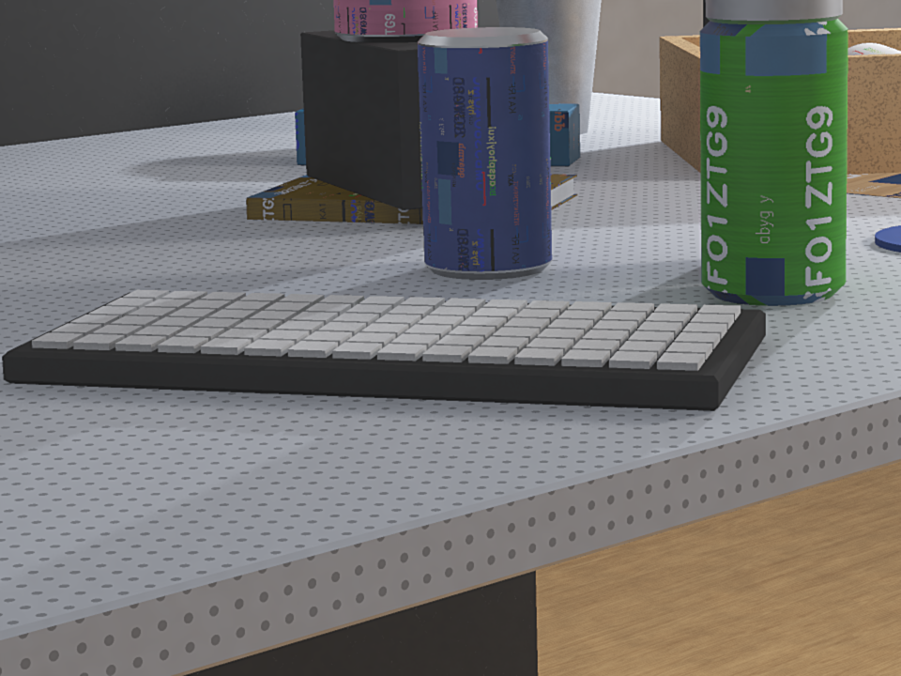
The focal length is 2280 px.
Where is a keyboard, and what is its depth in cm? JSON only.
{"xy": [401, 348], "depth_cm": 92.1}
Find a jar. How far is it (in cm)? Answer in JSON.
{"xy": [773, 150], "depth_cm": 104.5}
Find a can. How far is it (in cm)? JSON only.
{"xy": [485, 152], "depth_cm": 113.2}
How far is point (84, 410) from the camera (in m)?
0.905
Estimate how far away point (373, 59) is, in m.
1.308
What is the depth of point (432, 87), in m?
1.138
